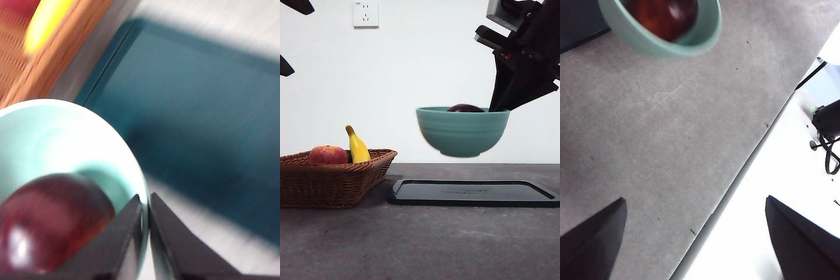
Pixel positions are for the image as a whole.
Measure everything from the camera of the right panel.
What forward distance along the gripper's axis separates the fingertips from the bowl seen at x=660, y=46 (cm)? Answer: 14.8
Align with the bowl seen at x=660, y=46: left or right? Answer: left
